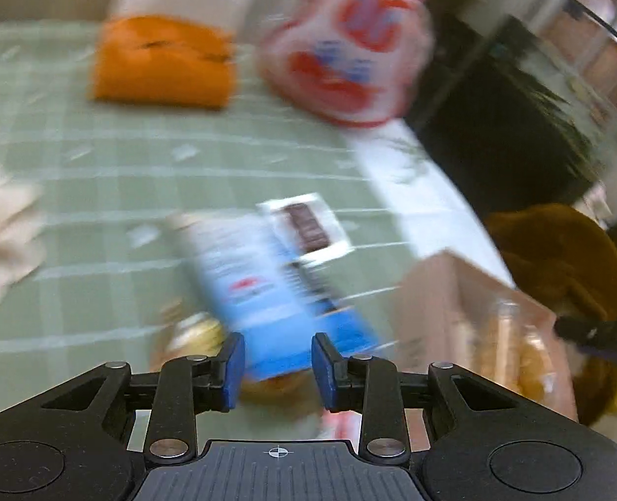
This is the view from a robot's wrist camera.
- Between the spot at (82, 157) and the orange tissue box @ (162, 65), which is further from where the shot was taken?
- the orange tissue box @ (162, 65)
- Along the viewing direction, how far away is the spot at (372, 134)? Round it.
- 52 cm
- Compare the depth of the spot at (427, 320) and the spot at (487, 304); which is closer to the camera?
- the spot at (427, 320)
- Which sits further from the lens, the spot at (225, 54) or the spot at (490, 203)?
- the spot at (490, 203)
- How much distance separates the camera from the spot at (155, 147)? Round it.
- 31 cm
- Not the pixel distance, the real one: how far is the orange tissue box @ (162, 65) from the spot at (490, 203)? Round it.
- 200 cm
